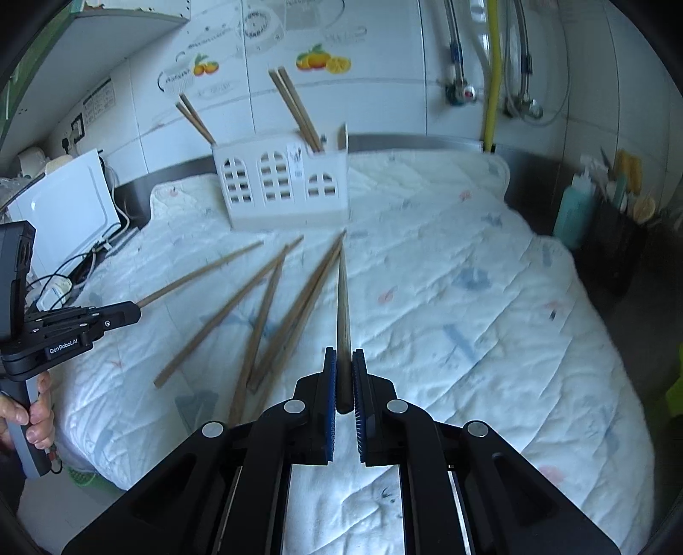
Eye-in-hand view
The distance between the camera and the surface at (x=340, y=509) comes out to 11 centimeters.
The surface at (x=376, y=371) is at a depth of 18 centimeters.
The real-world distance between the surface at (x=523, y=268) and the surface at (x=348, y=467) is approximately 27 centimeters.
Seen from the camera, the surface at (x=523, y=268) lies at a depth of 25 centimeters.
Between the surface at (x=340, y=509) and the surface at (x=264, y=256), the distance is 28 centimeters.
